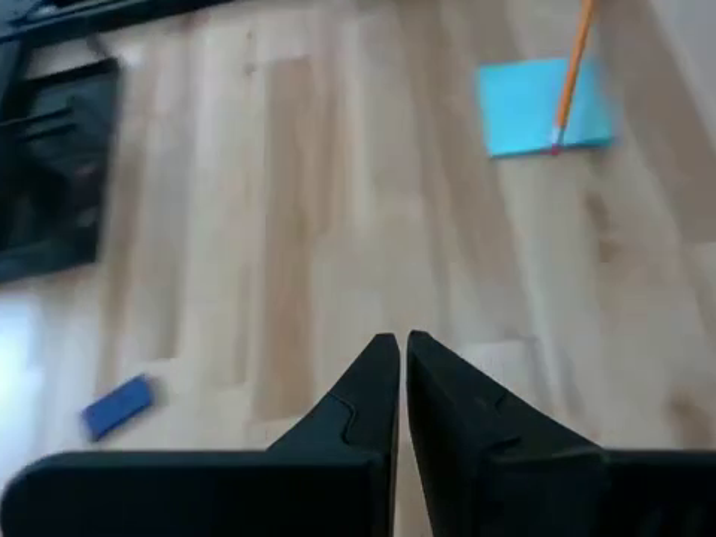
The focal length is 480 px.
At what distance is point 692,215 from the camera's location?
27.9 centimetres

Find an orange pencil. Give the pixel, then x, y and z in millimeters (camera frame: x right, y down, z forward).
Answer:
(572, 67), at (138, -130, 310)

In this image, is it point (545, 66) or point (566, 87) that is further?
point (545, 66)

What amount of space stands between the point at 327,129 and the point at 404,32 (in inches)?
4.16

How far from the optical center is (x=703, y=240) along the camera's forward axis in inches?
10.72

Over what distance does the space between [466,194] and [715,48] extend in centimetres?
19.7

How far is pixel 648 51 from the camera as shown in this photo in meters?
0.329

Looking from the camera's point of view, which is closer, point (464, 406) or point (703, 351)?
point (464, 406)

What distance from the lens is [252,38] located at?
41.7 centimetres

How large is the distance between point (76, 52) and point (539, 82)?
16.19 inches

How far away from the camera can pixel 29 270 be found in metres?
0.355

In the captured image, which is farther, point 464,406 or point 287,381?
point 287,381

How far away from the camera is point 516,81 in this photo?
0.340m

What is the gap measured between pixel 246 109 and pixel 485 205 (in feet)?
0.671

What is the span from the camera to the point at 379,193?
0.329m

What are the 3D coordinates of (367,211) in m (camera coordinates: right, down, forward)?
(0.007, -0.038, 0.326)

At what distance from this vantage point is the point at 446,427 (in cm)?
7.3

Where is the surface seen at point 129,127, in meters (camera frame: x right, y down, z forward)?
(-0.191, -0.117, 0.404)
